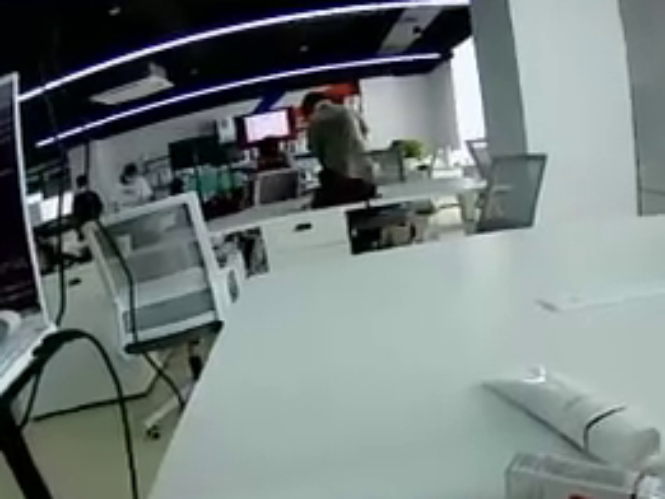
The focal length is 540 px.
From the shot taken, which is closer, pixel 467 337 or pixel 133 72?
pixel 467 337

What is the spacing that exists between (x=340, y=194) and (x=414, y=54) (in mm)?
3902

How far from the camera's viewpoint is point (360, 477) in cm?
35.8

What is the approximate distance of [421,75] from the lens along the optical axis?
5.931 meters

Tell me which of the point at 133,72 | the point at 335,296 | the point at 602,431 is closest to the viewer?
the point at 602,431

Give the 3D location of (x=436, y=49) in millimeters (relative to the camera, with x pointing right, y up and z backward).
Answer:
(1104, 2383, -5921)

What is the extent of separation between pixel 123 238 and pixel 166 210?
0.213 meters

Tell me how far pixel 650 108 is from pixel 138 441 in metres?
3.985

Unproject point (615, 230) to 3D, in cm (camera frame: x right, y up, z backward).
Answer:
(60.7, 6.7, -106.4)

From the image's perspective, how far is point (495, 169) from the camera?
8.059 feet

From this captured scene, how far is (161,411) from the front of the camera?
2350mm

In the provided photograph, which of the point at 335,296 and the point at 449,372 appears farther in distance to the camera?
the point at 335,296

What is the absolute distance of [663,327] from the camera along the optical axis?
0.519 meters

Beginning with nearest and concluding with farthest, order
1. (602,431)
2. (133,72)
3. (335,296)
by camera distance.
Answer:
(602,431)
(335,296)
(133,72)

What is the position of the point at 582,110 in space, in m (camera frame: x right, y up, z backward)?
(1.410, 0.891, -2.881)

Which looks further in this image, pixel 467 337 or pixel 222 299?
pixel 222 299

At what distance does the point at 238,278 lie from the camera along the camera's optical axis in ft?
7.437

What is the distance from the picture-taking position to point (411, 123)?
5887 millimetres

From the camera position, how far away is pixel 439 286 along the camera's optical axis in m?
0.831

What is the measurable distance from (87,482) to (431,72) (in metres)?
5.428

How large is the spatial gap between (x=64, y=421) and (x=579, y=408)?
288.9 cm

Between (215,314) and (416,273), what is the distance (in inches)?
47.88

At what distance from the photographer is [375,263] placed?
1.078m
